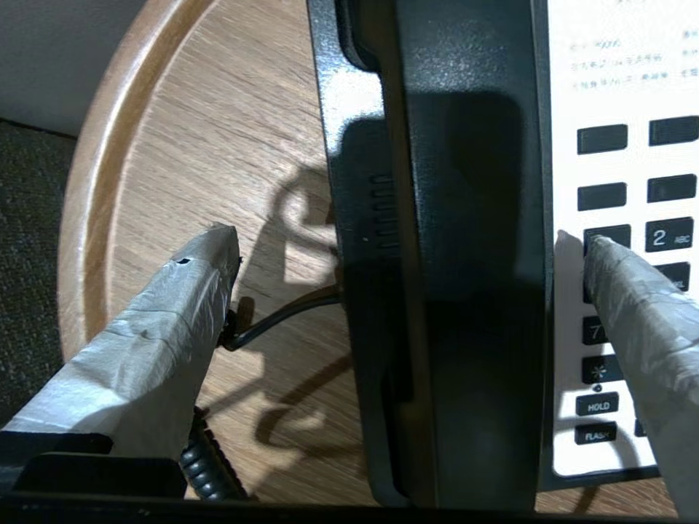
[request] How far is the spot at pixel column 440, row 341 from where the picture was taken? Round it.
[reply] 12 cm
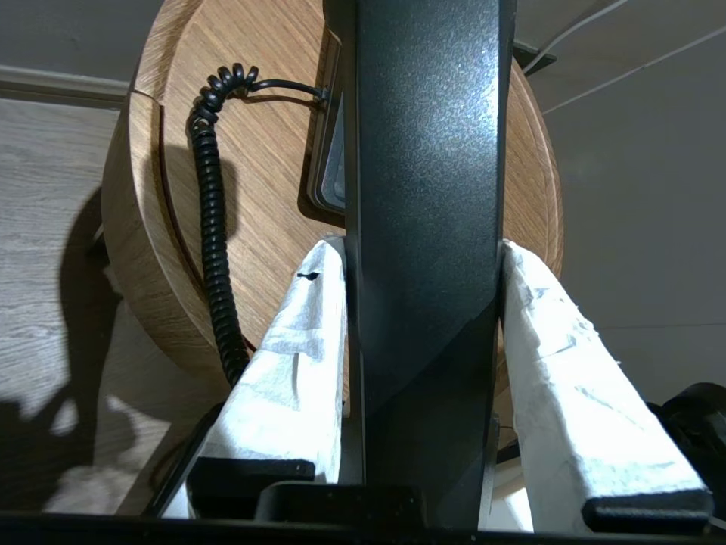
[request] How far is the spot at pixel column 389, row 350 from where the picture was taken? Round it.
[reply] 12 cm
